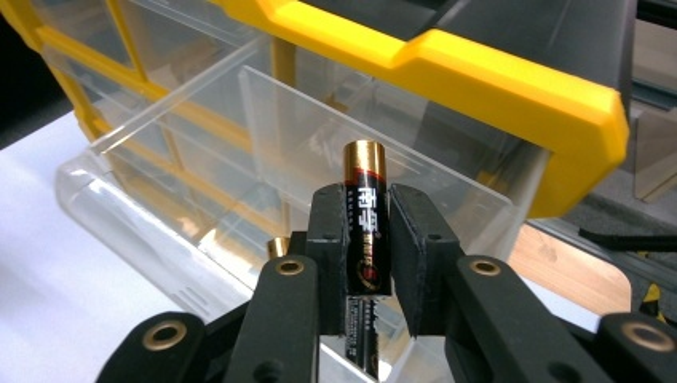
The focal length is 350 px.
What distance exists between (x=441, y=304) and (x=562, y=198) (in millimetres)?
75

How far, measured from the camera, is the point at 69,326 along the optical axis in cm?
34.0

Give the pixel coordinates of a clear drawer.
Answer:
(160,184)

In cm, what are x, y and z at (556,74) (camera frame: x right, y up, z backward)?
(6.8, 3.6, -10.7)

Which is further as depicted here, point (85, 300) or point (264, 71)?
point (85, 300)

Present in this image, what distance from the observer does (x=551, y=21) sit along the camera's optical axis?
13.1 cm

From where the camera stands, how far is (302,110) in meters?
0.136

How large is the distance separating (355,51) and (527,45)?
59 mm

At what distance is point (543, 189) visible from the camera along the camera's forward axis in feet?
0.395

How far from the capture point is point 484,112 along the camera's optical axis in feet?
0.372

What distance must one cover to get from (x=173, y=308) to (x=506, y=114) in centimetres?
36.4

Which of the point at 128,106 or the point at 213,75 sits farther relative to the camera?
the point at 128,106

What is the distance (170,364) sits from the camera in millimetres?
50

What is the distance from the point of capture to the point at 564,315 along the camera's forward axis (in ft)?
1.262

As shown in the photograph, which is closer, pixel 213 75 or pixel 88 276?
pixel 213 75

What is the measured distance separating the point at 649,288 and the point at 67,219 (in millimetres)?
1271

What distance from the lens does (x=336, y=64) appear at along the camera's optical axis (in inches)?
6.02

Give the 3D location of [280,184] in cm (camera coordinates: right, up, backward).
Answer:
(-3.1, 0.4, -18.8)
